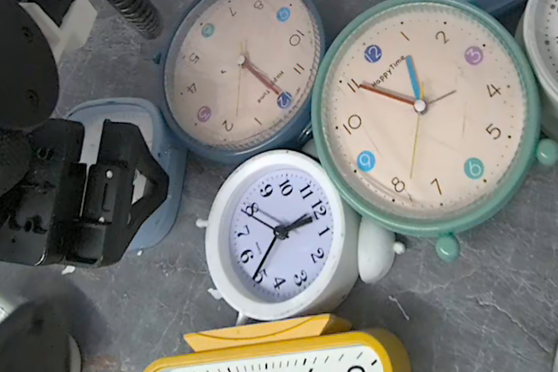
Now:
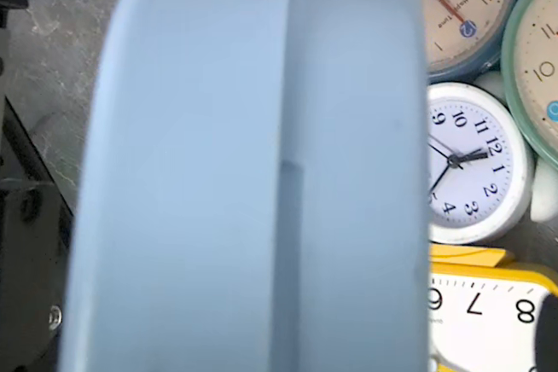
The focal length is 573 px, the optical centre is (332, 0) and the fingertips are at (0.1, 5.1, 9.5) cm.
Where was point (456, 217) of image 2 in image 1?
[285, 290]
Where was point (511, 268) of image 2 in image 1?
[338, 333]
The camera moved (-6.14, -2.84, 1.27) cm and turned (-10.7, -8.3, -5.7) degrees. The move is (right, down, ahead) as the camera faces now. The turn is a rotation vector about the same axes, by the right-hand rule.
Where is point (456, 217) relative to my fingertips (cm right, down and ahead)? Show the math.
Match in image 1: (285, 290)
Lens distortion: small
With the camera's turn undone = (285, 290) rotated by (10.7, 8.3, 5.7) degrees = (347, 163)
Shift in x = 347 - 456 = -109 px
Pixels from centre = 347 - 332 = 15 px
Depth = (focal length · move right - pixels from centre · move ahead) / shift = (573 · (-6.14) - 15 · 1.27) / (-109) = (-3518.22 - 19.05) / (-109) = -3537.27 / (-109) = 32.5 cm
Right of the camera ≈ 7.1 cm
Down from the camera ≈ 11.5 cm
Offset = (right, down, depth) - fingertips = (7.1, 11.5, 32.5) - (0.1, 5.1, 9.5) = (7.0, 6.4, 23.0) cm
Would the fingertips close on that exact spot? no
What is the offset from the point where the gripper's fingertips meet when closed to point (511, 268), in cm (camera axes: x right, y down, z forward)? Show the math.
Match in image 1: (338, 333)
Lens distortion: small
With the camera's turn undone = (338, 333) rotated by (10.7, 8.3, 5.7) degrees = (392, 207)
Shift in x = 392 - 511 = -119 px
Pixels from centre = 392 - 332 = 60 px
Depth = (focal length · move right - pixels from centre · move ahead) / shift = (573 · (-6.14) - 60 · 1.27) / (-119) = (-3518.22 - 76.2) / (-119) = -3594.42 / (-119) = 30.2 cm
Right of the camera ≈ 9.5 cm
Down from the camera ≈ 13.2 cm
Offset = (right, down, depth) - fingertips = (9.5, 13.2, 30.2) - (0.1, 5.1, 9.5) = (9.4, 8.1, 20.7) cm
Would the fingertips close on that exact spot? no
